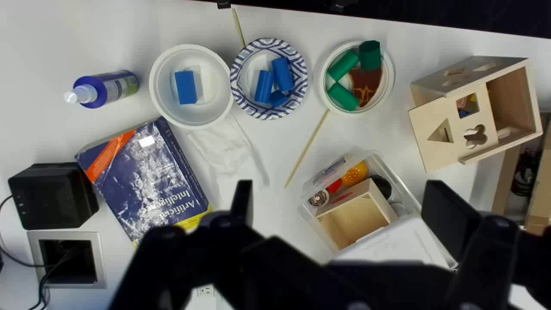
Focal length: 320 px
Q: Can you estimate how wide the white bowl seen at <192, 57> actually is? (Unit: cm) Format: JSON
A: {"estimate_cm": 14.8}
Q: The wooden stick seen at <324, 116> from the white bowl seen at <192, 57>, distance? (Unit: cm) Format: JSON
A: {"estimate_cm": 29.2}
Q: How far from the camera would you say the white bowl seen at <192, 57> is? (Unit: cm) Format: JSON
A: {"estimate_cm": 60.6}
